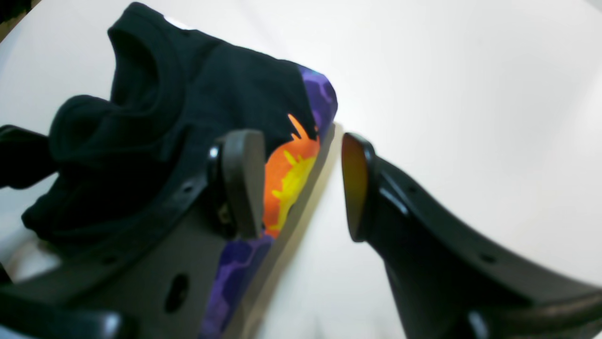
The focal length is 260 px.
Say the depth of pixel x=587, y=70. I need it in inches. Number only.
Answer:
10.1
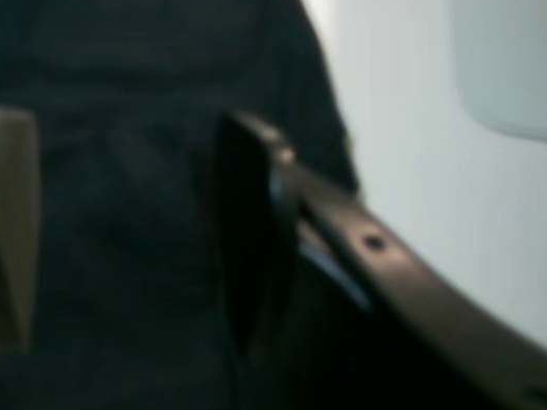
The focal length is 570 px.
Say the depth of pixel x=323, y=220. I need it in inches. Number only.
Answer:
3.5
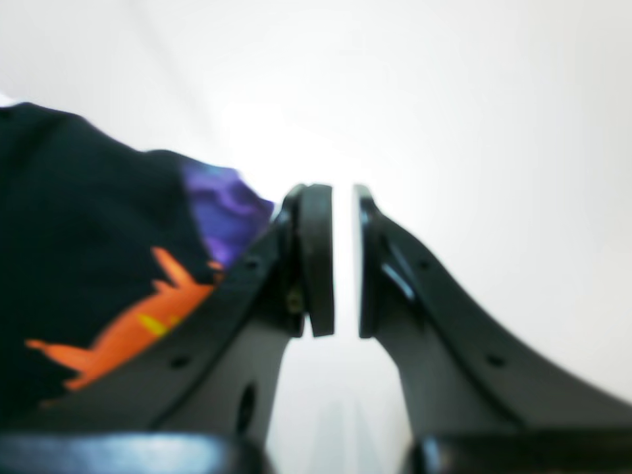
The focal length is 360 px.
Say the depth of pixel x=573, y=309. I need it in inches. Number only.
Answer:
6.4
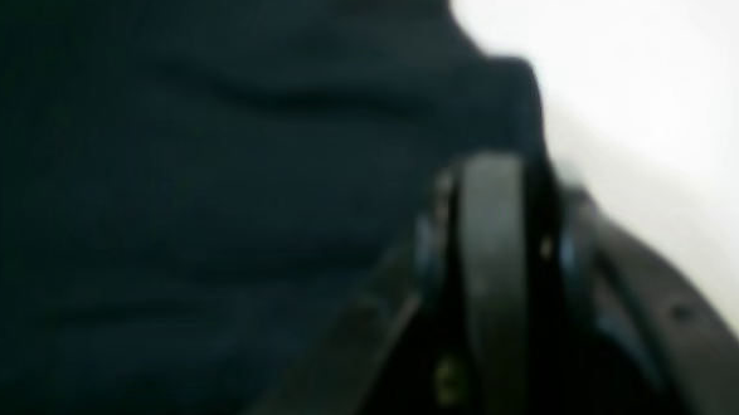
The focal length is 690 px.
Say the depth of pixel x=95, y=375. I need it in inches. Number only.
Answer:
5.5
